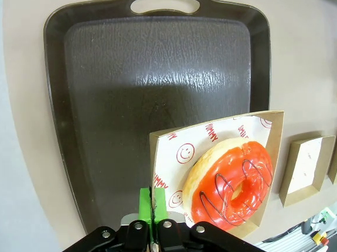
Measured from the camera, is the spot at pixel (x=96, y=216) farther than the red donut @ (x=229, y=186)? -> Yes.
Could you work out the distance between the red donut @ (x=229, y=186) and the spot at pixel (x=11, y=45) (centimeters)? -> Roughly 29.3cm in a straight line.
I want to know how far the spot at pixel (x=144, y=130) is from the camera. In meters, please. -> Around 0.279m.
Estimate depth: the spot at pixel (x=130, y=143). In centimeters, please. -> Close to 27.9cm.
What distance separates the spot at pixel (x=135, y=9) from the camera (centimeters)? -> 23.0cm from the camera.
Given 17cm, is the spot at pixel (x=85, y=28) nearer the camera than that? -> No.
